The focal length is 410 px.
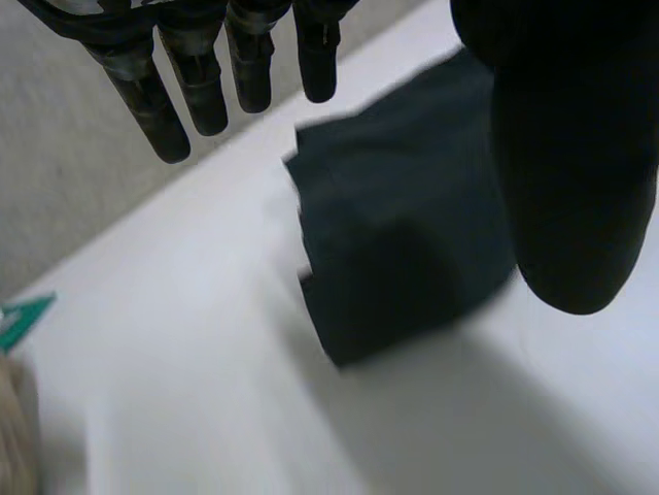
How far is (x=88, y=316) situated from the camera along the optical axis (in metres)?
0.428

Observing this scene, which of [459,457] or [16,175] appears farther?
[16,175]

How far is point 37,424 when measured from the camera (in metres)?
0.325

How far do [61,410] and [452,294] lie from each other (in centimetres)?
32.0

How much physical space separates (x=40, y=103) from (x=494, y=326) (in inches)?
23.60

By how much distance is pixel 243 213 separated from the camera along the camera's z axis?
42.6 cm

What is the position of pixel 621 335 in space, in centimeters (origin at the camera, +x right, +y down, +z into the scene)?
(12.5, 3.7, 17.3)

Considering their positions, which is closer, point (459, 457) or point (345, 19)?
point (459, 457)

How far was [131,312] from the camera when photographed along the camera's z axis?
38.7cm

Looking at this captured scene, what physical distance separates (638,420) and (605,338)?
0.117 ft

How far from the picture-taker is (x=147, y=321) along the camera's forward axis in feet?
1.185

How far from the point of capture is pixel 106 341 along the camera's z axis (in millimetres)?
371

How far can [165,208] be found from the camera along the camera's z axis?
0.556 m

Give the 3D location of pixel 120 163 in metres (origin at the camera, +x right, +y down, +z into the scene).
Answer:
(-0.306, -0.128, 0.587)

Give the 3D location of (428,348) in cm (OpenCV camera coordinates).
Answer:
(5.1, 5.1, 21.1)

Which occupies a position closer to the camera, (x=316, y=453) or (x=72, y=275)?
(x=316, y=453)

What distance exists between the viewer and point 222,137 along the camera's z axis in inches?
25.12

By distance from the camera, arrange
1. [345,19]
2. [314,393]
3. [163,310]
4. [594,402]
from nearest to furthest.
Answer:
[594,402] → [314,393] → [163,310] → [345,19]

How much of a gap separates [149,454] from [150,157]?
47.1cm

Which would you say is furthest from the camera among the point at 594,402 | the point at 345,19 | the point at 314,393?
the point at 345,19

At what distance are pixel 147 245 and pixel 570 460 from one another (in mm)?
470

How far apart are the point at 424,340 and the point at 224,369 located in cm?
13.6

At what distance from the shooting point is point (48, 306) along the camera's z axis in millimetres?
503
